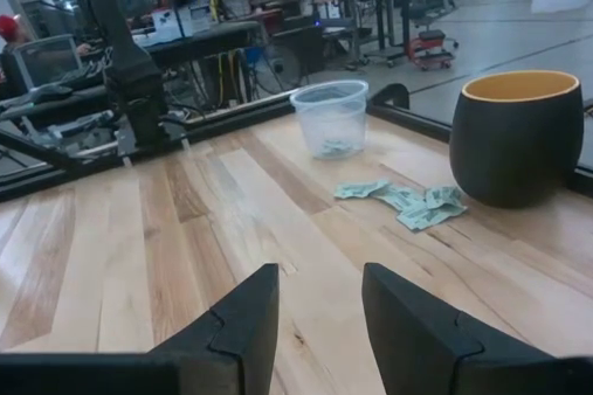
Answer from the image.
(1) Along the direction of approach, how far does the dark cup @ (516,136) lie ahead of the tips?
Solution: Something like 8.3 in.
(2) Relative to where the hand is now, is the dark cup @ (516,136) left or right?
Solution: Confirmed: right.
